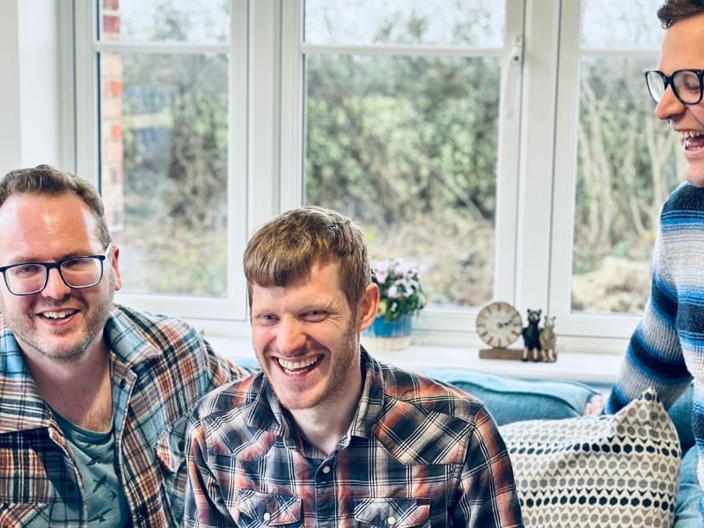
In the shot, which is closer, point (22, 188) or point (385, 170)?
point (22, 188)

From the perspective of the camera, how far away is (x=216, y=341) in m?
3.10

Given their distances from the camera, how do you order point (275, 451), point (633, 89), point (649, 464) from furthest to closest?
point (633, 89)
point (649, 464)
point (275, 451)

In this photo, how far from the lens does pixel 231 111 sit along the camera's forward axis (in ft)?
10.1

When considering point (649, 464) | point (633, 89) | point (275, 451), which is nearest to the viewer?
point (275, 451)

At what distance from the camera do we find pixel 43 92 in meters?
3.04

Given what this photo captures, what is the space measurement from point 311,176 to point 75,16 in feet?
3.02

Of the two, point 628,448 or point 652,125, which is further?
point 652,125

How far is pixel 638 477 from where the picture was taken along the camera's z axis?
2.01 metres

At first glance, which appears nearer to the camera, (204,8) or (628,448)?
(628,448)

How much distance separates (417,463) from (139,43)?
1.97 m

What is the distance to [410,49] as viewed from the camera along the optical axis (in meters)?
2.99

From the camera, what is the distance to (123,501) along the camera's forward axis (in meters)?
1.92

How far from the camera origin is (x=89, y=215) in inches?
75.2

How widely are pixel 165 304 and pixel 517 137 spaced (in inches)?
50.2

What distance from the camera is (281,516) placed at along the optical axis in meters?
1.65

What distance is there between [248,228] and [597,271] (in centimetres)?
112

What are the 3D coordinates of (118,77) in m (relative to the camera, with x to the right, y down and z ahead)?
(-0.77, -0.61, 3.17)

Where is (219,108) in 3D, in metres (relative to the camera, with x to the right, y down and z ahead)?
(-0.43, -0.50, 3.13)

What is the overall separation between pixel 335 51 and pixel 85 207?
134 centimetres

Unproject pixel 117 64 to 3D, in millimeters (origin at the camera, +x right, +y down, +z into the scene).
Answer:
(-767, -652, 3159)

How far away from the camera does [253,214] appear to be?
311 centimetres

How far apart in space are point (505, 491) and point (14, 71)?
200cm
